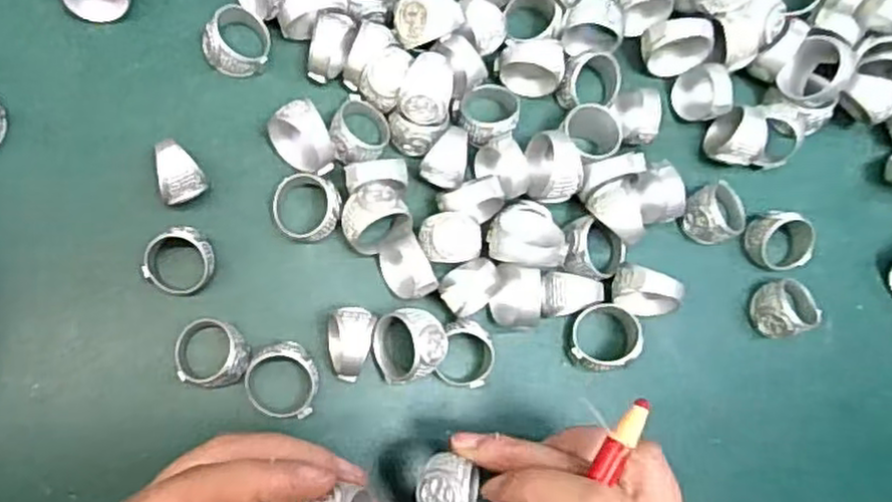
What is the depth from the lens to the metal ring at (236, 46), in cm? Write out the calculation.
Opposite edges: (236, 4), (236, 78)
Actual span across the line of sight ~ 3.0 cm
Span in the image = 78 - 4 = 74 px
Focal length ~ 720 px
Depth = focal length * actual span / span in the image = 720 * 3.0 / 74 = 29.2 cm
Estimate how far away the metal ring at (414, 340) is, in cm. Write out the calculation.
Opposite edges: (371, 344), (448, 344)
Actual span across the line of sight ~ 3.0 cm
Span in the image = 448 - 371 = 77 px
Depth = focal length * actual span / span in the image = 720 * 3.0 / 77 = 28.1 cm
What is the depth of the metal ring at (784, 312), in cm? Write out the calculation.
Opposite edges: (746, 311), (822, 312)
Actual span across the line of sight ~ 3.2 cm
Span in the image = sqrt((822 - 746)**2 + (312 - 311)**2) = 76 px
Depth = focal length * actual span / span in the image = 720 * 3.2 / 76 = 30.3 cm
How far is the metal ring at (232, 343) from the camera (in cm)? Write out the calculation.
Opposite edges: (173, 353), (249, 353)
Actual span across the line of sight ~ 2.9 cm
Span in the image = 249 - 173 = 76 px
Depth = focal length * actual span / span in the image = 720 * 2.9 / 76 = 27.5 cm
